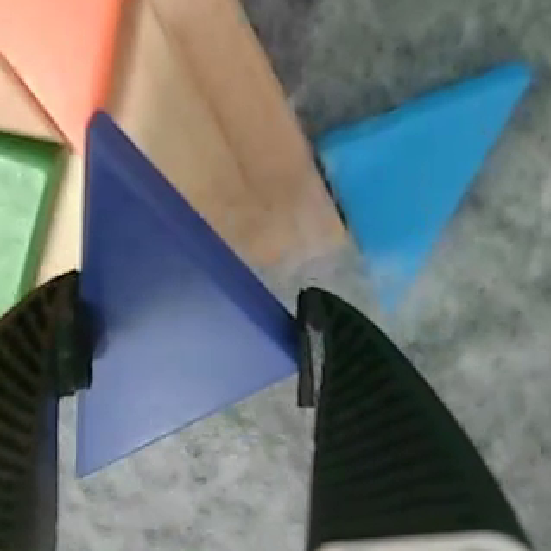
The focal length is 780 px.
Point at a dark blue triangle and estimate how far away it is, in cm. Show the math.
Location: (197, 337)
Edge pixels: (81, 294), (274, 299)
Span in the image = √((274 − 81)² + (299 − 294)²) = 193 px
True span ≈ 2.8 cm
Depth = focal length × true span / span in the image = 780 × 2.8 / 193 = 11.3 cm
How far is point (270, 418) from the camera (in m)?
0.166
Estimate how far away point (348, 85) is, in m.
0.133
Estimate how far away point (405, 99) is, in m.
0.134
